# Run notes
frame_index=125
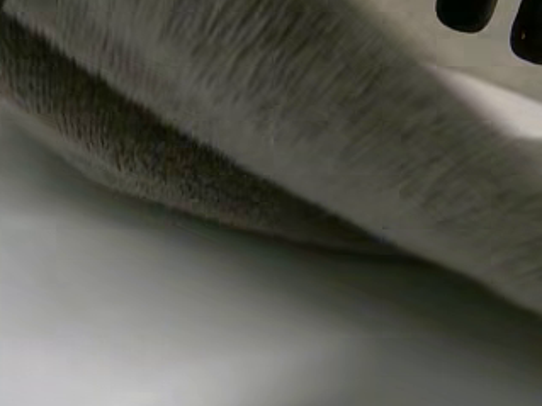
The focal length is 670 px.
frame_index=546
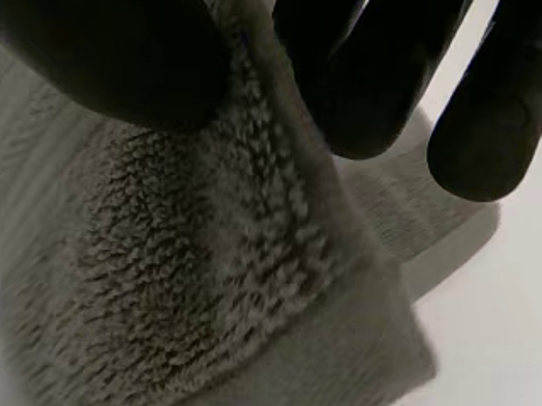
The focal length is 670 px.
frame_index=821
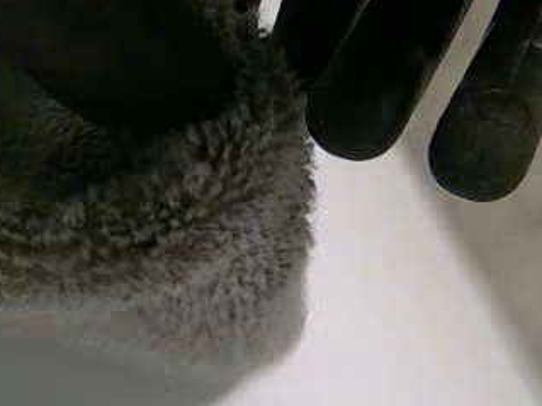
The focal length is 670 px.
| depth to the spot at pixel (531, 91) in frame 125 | 65.8 cm |
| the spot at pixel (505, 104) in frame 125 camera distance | 62.9 cm |
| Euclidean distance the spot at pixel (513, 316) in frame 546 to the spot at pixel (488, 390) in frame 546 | 5.2 cm |
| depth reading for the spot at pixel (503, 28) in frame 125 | 66.5 cm |
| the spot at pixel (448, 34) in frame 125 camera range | 70.7 cm |
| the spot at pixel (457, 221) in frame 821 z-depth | 62.4 cm |
